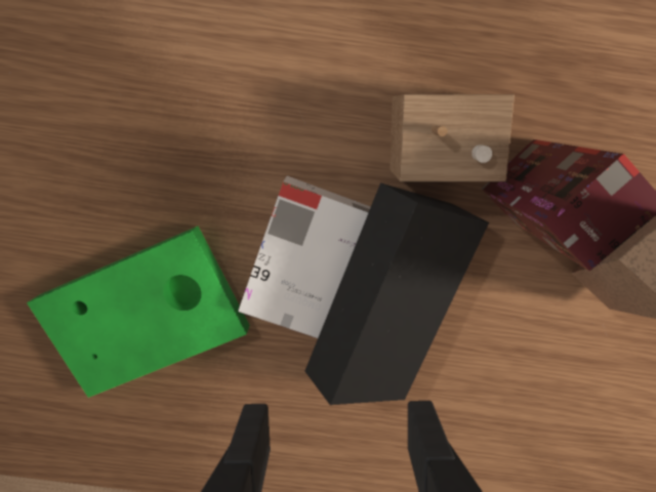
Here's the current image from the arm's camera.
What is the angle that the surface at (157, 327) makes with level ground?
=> About 0°.
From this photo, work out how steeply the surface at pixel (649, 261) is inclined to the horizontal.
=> About 29°.
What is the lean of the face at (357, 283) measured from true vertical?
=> About 32°.
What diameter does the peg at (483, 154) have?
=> About 1.1 cm.
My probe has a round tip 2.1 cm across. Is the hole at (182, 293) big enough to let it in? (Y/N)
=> Y.
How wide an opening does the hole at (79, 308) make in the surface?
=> About 1.4 cm.
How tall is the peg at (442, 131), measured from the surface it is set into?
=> About 2.1 cm.
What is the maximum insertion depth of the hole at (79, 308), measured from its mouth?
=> About 1.8 cm.
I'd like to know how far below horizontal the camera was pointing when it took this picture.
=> About 74°.
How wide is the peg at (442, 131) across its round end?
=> About 0.7 cm.
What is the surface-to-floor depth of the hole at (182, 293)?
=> About 1.7 cm.
